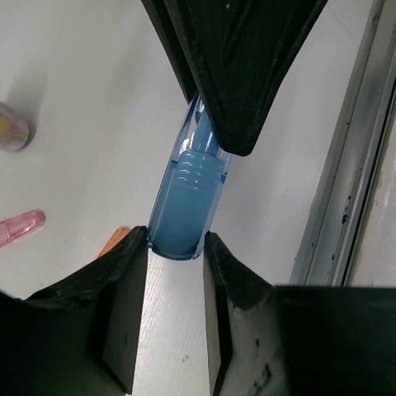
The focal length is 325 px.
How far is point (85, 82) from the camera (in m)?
0.393
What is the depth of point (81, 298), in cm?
7.0
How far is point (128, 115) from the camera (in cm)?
38.8
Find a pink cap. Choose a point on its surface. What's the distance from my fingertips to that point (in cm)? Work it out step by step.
Where the fingertips would meet: pixel (174, 237), depth ≈ 14.9 cm
Pink cap: pixel (4, 233), depth ≈ 35.7 cm
Ahead = object depth - fingertip depth = 35.7 - 14.9 = 20.8 cm
Right of the fingertips ≈ -19.8 cm
Down from the fingertips ≈ 2.0 cm
Total distance = √(ahead² + right² + down²) = √(20.8² + (-19.8)² + 2.0²) = 28.8 cm
